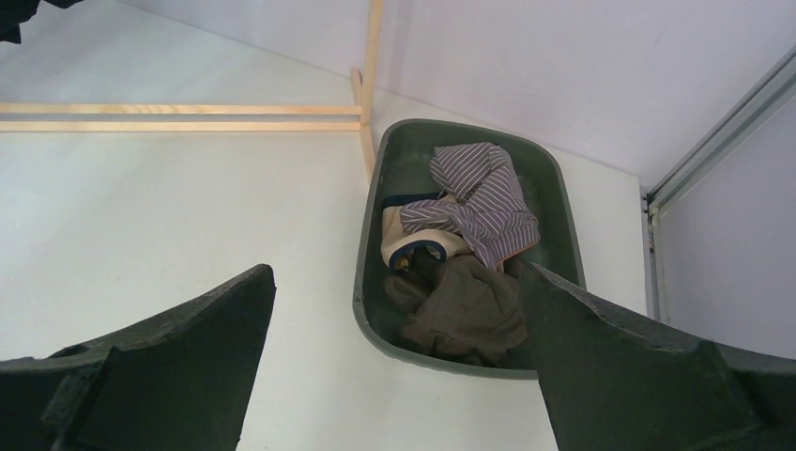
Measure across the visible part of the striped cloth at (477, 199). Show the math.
Physical size ≈ 14.5 cm
Endpoints: (435, 180), (537, 226)
Apparent size = √((537 - 435)² + (226 - 180)²) = 112 px
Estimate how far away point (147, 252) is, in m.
0.459
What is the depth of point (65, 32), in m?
0.668
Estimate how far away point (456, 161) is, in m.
0.515
